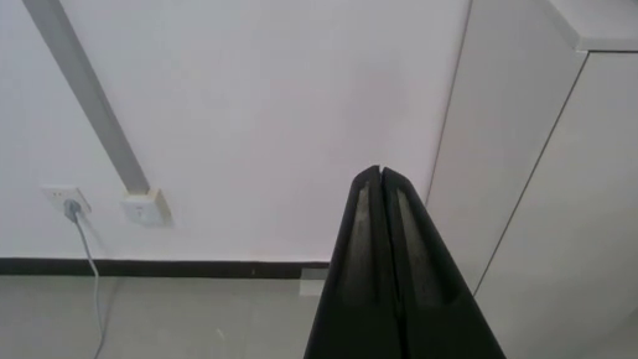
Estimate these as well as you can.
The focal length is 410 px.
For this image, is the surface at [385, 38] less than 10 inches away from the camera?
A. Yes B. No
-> B
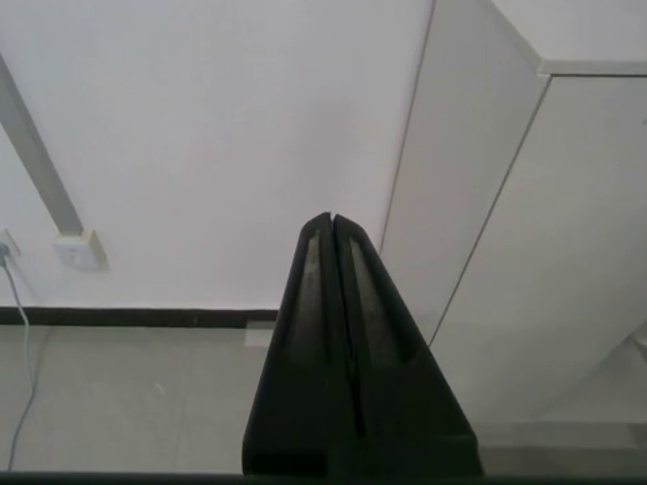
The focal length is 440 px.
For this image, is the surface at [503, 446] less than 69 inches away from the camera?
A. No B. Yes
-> B
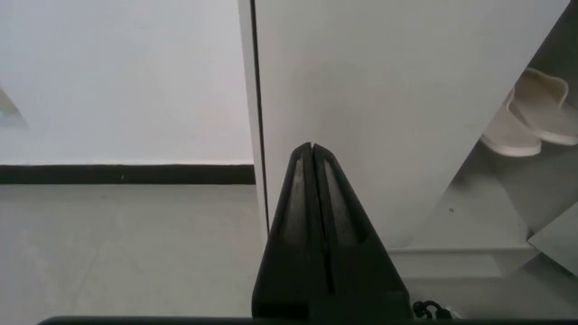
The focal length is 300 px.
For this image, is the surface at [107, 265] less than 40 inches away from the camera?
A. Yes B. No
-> A
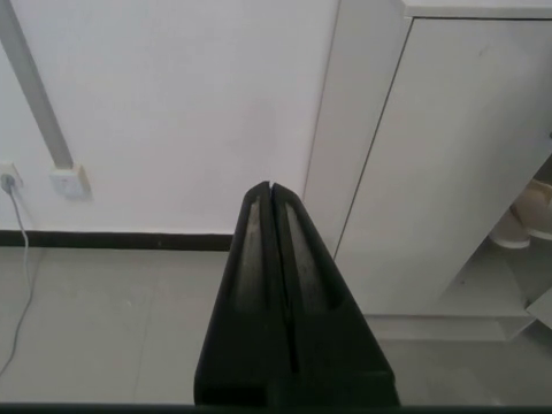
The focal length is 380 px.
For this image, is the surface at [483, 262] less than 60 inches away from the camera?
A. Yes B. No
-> A
